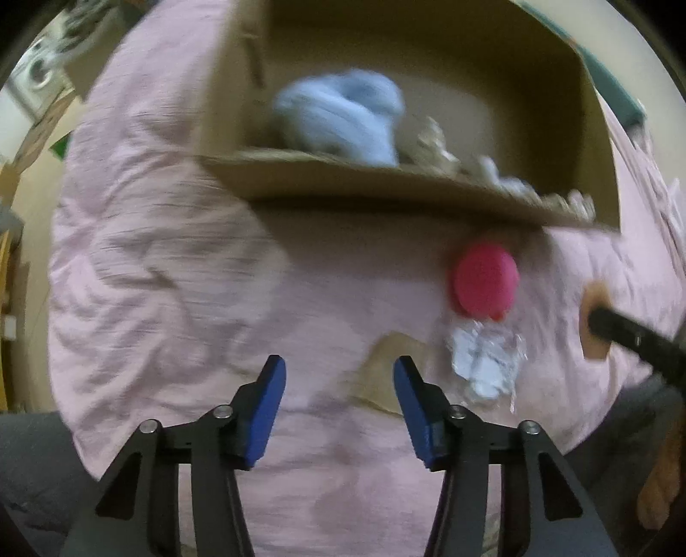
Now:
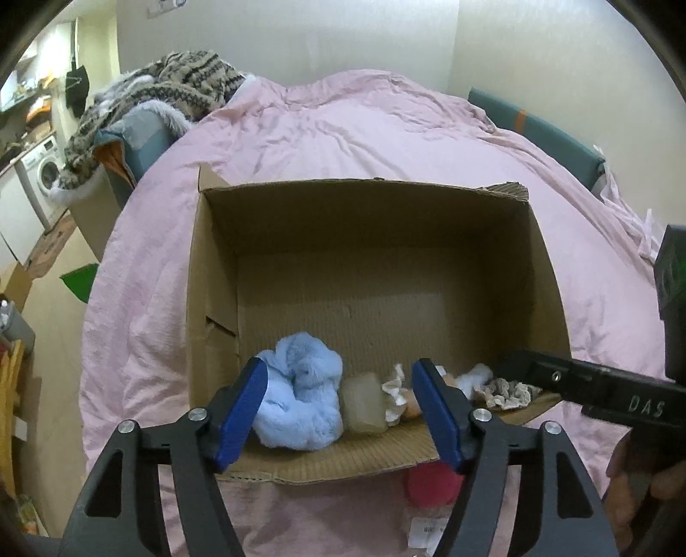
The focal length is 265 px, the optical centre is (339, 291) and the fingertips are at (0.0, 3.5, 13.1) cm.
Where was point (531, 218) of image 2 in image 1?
[583, 70]
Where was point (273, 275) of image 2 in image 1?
[314, 43]
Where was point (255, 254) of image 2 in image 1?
[296, 26]
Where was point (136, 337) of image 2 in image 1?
[133, 118]
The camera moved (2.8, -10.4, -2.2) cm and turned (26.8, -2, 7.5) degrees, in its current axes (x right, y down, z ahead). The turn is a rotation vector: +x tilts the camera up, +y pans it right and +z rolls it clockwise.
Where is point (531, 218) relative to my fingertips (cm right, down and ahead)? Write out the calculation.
Match in image 1: (583, 70)
Lens distortion: too large to triangulate
Estimated depth ≈ 19.5 cm
Right of the camera ≈ 18.2 cm
Down from the camera ≈ -6.9 cm
From the fingertips = (right, down, depth) − fingertips = (18.2, -6.9, 19.5) − (0.0, 3.5, 13.1) = (18.2, -10.4, 6.4) cm
If I closed now, would that point be between the fingertips? no
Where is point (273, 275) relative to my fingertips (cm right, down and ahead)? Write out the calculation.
Match in image 1: (314, 43)
Lens distortion: too large to triangulate
Estimated depth ≈ 25.2 cm
Right of the camera ≈ -6.5 cm
Down from the camera ≈ -1.6 cm
From the fingertips = (right, down, depth) − fingertips = (-6.5, -1.6, 25.2) − (0.0, 3.5, 13.1) = (-6.5, -5.1, 12.1) cm
If I closed now, would that point be between the fingertips? no
